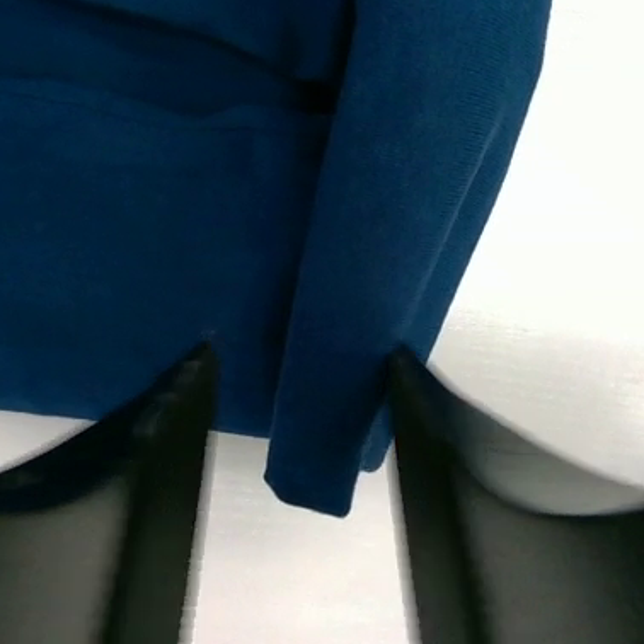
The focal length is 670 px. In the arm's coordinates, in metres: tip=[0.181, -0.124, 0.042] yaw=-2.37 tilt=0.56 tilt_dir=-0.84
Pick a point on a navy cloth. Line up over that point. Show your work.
Navy cloth: pixel (212, 99)
Where the gripper would land: (294, 355)
Error right in the picture ~ -0.019 m
Error up in the picture ~ 0.053 m
Picture right, in the arm's axes = (cos(yaw), sin(yaw)) = (cos(-2.37), sin(-2.37)) = (-0.717, -0.697)
Picture up, in the arm's axes = (-sin(yaw), cos(yaw)) = (0.697, -0.717)
Move = error right * picture right + error up * picture up = -0.019 * (-0.717, -0.697) + 0.053 * (0.697, -0.717) = (0.051, -0.025) m
New position = tip + move = (0.181, -0.124) + (0.051, -0.025) = (0.232, -0.149) m
Length of the move = sqrt(0.051**2 + (-0.025)**2) = 0.057 m
Already lined up (within 0.02 m)? 0.057 >= 0.02, so no
